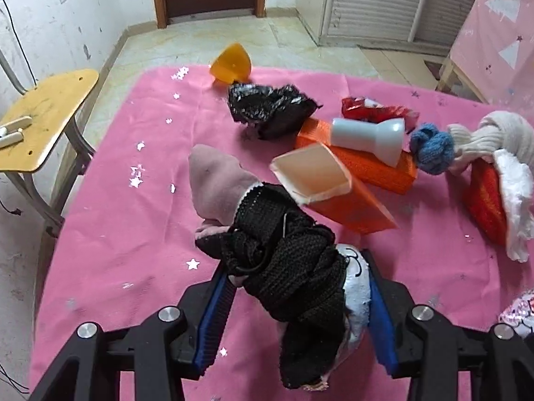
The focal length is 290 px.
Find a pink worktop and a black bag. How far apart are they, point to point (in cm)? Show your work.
Pink worktop: at (129, 225), depth: about 17.3 cm
Black bag: at (269, 108), depth: about 20.4 cm
Gap in the image plane: about 12.7 cm
Depth gap = 20.4 - 17.3 = 3.1 cm
Distance = sqrt(gap in the image plane^2 + depth gap^2) = sqrt(12.7^2 + 3.1^2) = 13.1 cm
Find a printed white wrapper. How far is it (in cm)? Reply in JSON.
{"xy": [356, 291], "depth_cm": 9.3}
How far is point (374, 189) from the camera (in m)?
0.211
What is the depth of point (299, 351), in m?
0.091
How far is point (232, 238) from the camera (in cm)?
9.2
